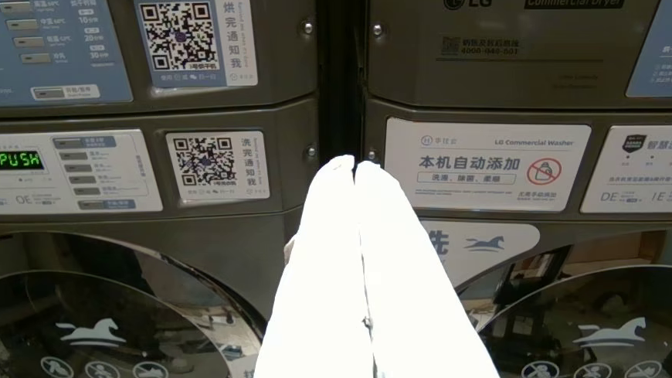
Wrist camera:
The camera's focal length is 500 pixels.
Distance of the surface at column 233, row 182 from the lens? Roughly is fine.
Roughly 22 in from the viewpoint.
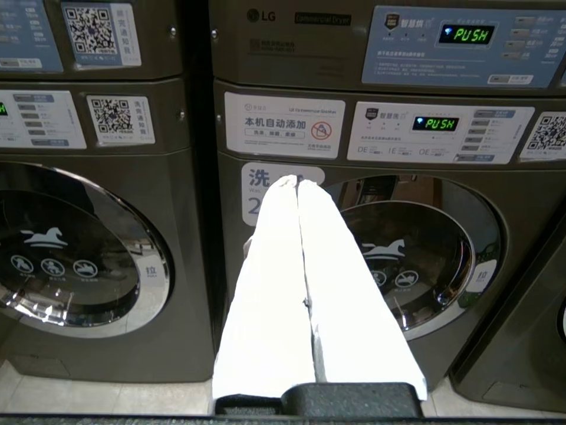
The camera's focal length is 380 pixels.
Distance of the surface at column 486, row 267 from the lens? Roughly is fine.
Roughly 35 in from the viewpoint.
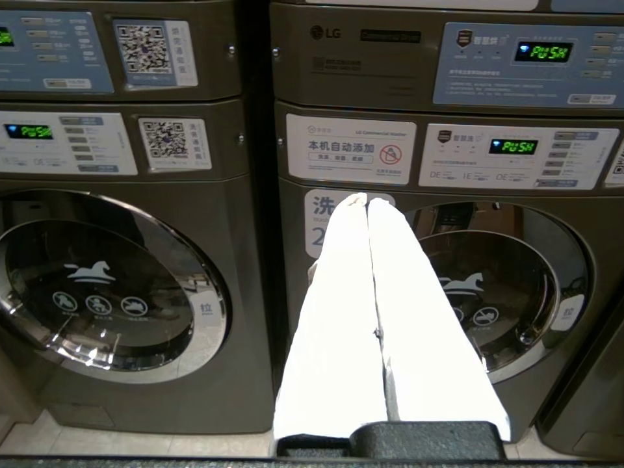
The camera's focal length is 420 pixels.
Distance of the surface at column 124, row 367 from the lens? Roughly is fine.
Roughly 42 in from the viewpoint.
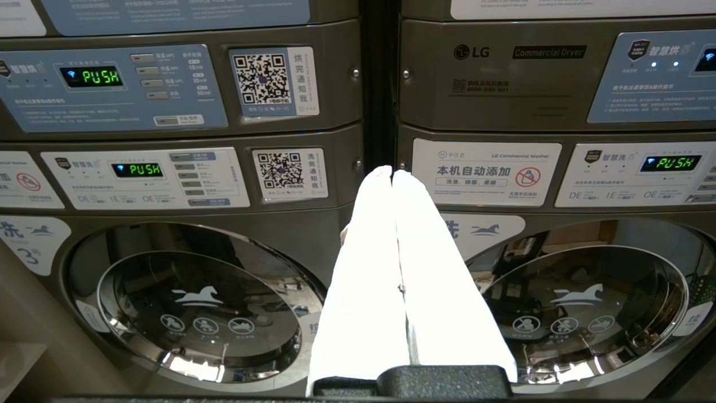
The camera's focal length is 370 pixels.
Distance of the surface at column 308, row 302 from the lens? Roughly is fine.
Roughly 29 in from the viewpoint.
